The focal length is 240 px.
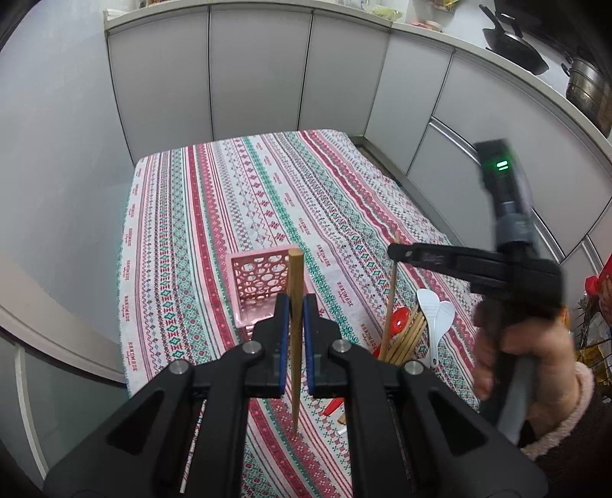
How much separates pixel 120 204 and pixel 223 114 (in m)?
0.552

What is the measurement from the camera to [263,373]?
65 millimetres

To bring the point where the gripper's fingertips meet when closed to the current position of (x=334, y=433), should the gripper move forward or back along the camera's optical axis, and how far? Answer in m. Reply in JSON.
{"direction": "forward", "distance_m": 0.074}

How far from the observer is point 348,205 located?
0.454m

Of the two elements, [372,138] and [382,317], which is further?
[372,138]

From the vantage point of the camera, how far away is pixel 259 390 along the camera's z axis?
60 mm

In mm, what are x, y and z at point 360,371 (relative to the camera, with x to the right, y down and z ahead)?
(20, 39, 61)

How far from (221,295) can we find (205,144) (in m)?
0.423

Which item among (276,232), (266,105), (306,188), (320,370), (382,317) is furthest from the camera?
(266,105)

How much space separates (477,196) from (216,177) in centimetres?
87.6

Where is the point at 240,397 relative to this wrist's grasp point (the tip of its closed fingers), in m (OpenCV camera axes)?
(-0.015, 0.007, -0.079)

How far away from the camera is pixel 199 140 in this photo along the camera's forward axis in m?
0.901

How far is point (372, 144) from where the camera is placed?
1211 millimetres

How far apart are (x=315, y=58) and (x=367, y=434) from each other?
3.697ft

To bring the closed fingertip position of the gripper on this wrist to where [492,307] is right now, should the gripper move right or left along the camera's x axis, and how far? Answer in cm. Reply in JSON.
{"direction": "right", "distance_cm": 14.1}

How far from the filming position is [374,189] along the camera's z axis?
501 millimetres

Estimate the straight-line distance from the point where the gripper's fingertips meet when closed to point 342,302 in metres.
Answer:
0.207

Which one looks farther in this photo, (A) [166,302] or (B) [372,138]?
(B) [372,138]

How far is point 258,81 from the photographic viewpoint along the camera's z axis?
0.795 meters

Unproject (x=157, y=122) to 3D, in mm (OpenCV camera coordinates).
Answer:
(-563, -485, 739)

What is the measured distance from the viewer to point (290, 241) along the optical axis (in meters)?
0.379

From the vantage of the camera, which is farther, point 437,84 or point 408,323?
point 437,84

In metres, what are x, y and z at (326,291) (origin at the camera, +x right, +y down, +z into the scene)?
(0.044, 0.070, 0.329)

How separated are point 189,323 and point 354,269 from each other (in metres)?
0.254

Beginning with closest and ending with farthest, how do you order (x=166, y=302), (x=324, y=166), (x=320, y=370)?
(x=320, y=370) → (x=166, y=302) → (x=324, y=166)

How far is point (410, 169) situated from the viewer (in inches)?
39.17

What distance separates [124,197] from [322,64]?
3.263 ft
